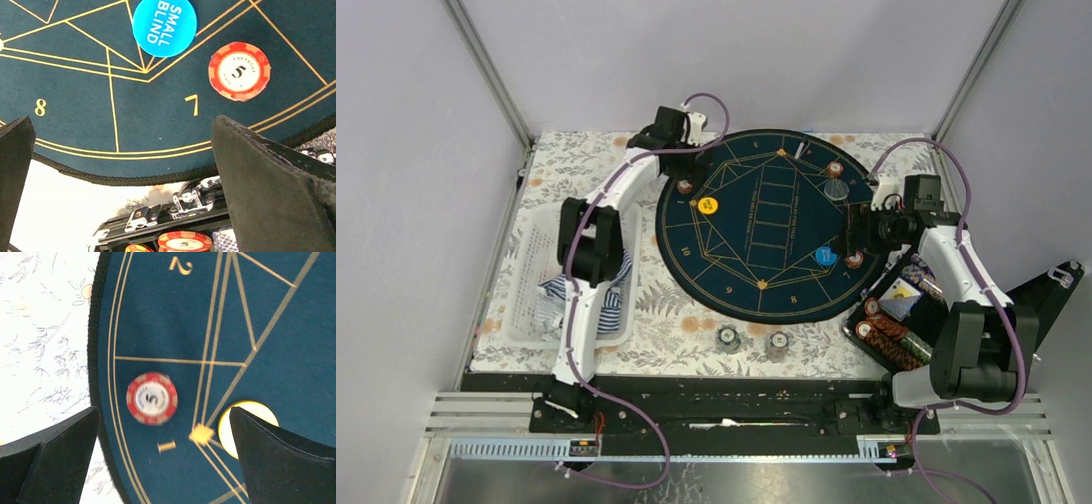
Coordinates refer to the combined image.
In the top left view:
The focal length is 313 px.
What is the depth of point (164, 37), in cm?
23.9
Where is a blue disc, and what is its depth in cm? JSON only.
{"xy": [164, 24], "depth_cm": 23.7}
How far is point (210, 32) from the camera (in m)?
0.232
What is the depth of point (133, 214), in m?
0.252
